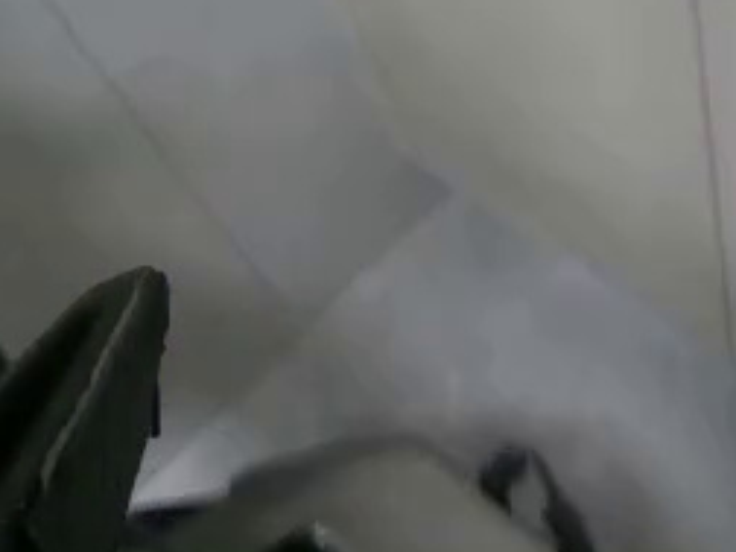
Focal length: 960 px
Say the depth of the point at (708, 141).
around 499mm
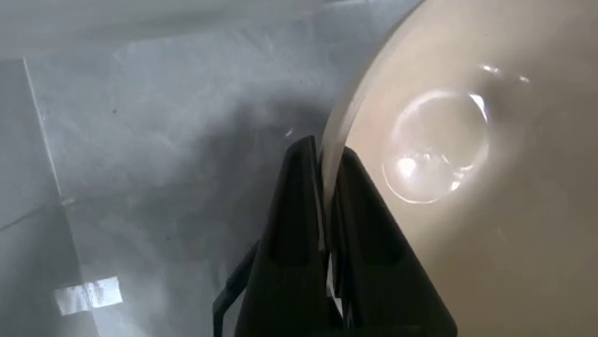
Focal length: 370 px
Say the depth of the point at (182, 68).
around 602mm
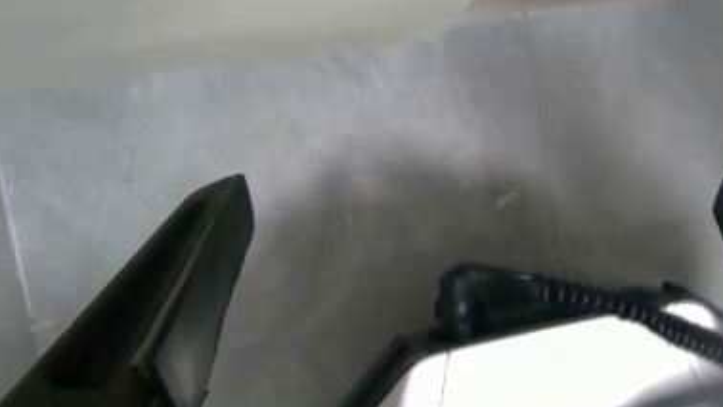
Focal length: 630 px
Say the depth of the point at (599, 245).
around 707mm
